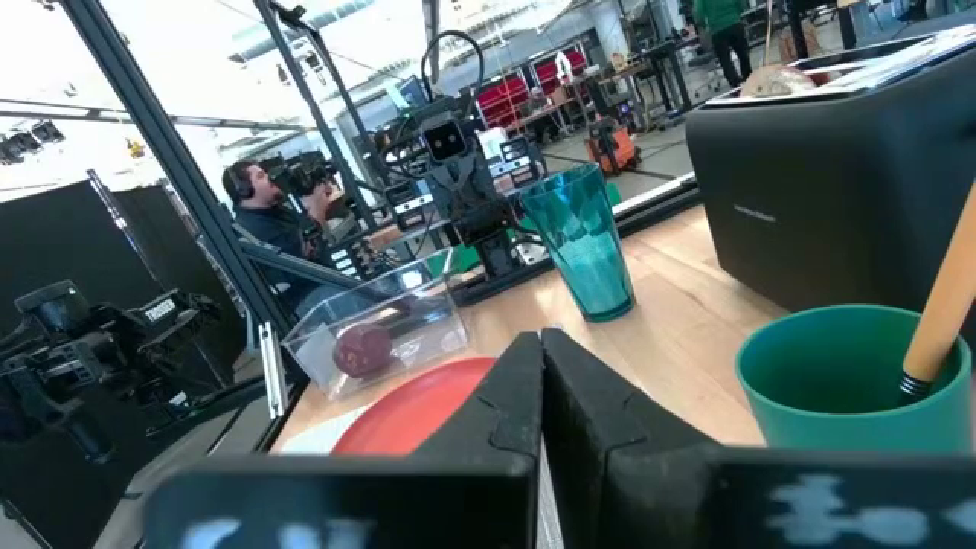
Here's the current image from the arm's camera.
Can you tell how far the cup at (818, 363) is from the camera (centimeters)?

23.4 cm

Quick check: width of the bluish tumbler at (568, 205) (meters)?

0.070 m

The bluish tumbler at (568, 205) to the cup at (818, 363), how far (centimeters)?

29.1 cm

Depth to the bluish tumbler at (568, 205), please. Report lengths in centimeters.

49.1 cm

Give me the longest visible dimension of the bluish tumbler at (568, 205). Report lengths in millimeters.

165 mm

